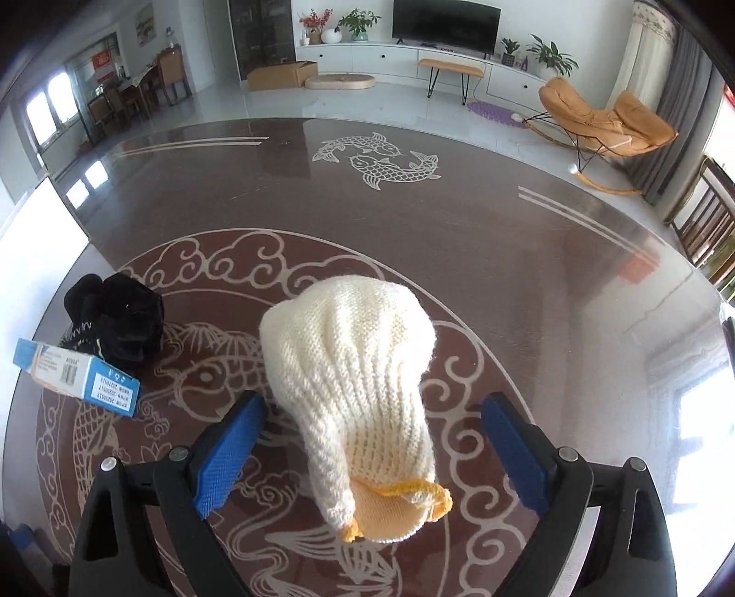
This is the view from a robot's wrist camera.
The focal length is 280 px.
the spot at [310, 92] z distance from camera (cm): 179
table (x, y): [414, 230]
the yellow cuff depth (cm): 8
